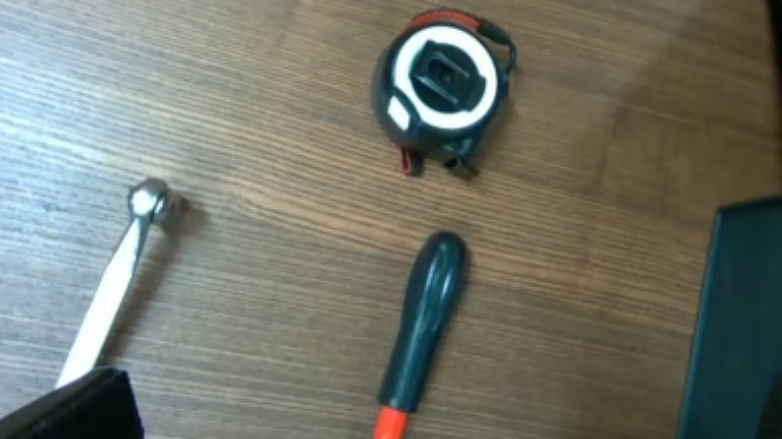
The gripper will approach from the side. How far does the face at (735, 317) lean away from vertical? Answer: 1°
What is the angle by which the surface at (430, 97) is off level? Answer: 6°
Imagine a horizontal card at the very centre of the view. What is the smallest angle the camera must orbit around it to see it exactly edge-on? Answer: 80°
